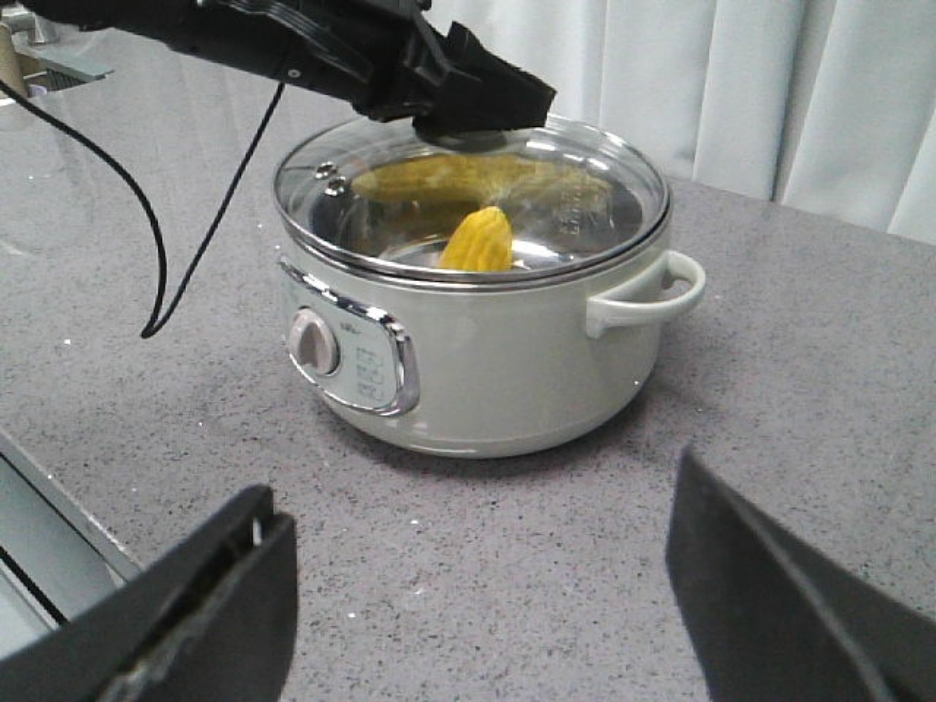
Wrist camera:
Can you tell how far the round knob at (310, 342) is from the camera (mm)? Roughly is fine. Just the number.

406

What depth does the camera see the corn at (483, 240) at (mm)? Roughly is fine. Just the number.

481

Looking at the picture, what's the actual width of the pot at (470, 364) (mm)? Roughly is fine. Just the number.

233

From this vantage point, how far off is the pot at (470, 364) (mm)? Roughly is fine. Just the number.

371

